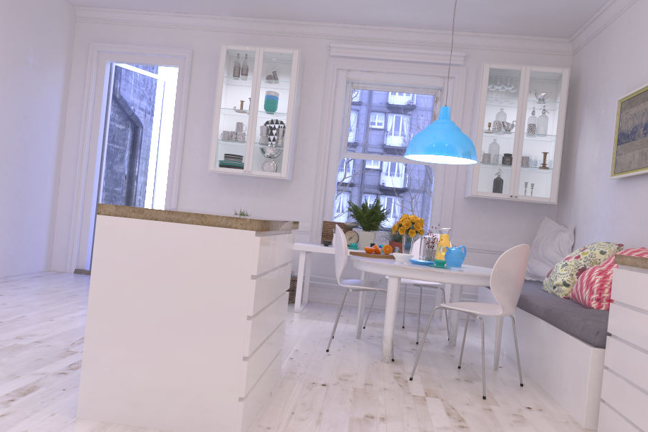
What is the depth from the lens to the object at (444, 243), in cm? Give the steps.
Edges: (446, 227), (441, 260)
Real size parallel to the image plane ≈ 24.0 cm
Size in pixels = √((446 − 441)² + (260 − 227)²) = 33 px
Focal length ≈ 630 px
Depth = focal length × real size / size in pixels = 630 × 24.0 / 33 = 458.2 cm
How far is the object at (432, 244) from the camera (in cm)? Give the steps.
Edges: (431, 231), (425, 260)
Real size parallel to the image plane ≈ 21.2 cm
Size in pixels = √((431 − 425)² + (260 − 231)²) = 30 px
Depth = focal length × real size / size in pixels = 630 × 21.2 / 30 = 445.2 cm
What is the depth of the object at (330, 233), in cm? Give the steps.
Edges: (322, 228), (352, 228)
Real size parallel to the image plane ≈ 30.3 cm
Size in pixels = 352 − 322 = 30 px
Depth = focal length × real size / size in pixels = 630 × 30.3 / 30 = 636.3 cm
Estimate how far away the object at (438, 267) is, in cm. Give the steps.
Edges: (428, 265), (450, 268)
Real size parallel to the image plane ≈ 14.6 cm
Size in pixels = √((450 − 428)² + (268 − 265)²) = 22 px
Depth = focal length × real size / size in pixels = 630 × 14.6 / 22 = 418.1 cm
